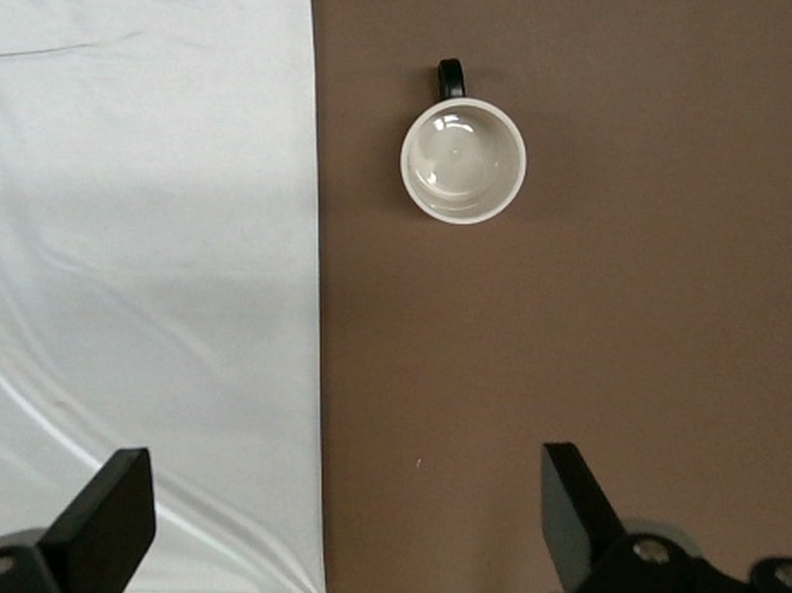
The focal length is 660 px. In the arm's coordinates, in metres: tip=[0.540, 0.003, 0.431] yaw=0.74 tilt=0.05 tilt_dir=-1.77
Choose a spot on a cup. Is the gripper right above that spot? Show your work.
Cup: pixel (462, 156)
Going straight down, the gripper lands at: (395, 210)
Error right in the image ≈ 0.059 m
Error up in the image ≈ 0.048 m
Image right, in the arm's axes = (cos(yaw), sin(yaw)) = (cos(0.74), sin(0.74)) = (0.738, 0.674)
Image up, in the arm's axes = (-sin(yaw), cos(yaw)) = (-0.674, 0.738)
Move = error right · image right + error up · image up = 0.059 · (0.738, 0.674) + 0.048 · (-0.674, 0.738) = (0.011, 0.075) m
Target = tip + move = (0.540, 0.003) + (0.011, 0.075) = (0.551, 0.078) m
Length of the move = √(0.011² + 0.075²) = 0.076 m
Lined up (within 0.02 m)? 0.076 ≥ 0.02, so no
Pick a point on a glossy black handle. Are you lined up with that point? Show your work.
Glossy black handle: pixel (450, 76)
Going straight down, the gripper lands at: (395, 210)
Error right in the image ≈ 0.046 m
Error up in the image ≈ 0.115 m
Image right, in the arm's axes = (cos(yaw), sin(yaw)) = (cos(0.74), sin(0.74)) = (0.738, 0.674)
Image up, in the arm's axes = (-sin(yaw), cos(yaw)) = (-0.674, 0.738)
Move = error right · image right + error up · image up = 0.046 · (0.738, 0.674) + 0.115 · (-0.674, 0.738) = (-0.044, 0.116) m
Target = tip + move = (0.540, 0.003) + (-0.044, 0.116) = (0.496, 0.119) m
Length of the move = √((-0.044)² + 0.116²) = 0.124 m
Lined up (within 0.02 m)? 0.124 ≥ 0.02, so no
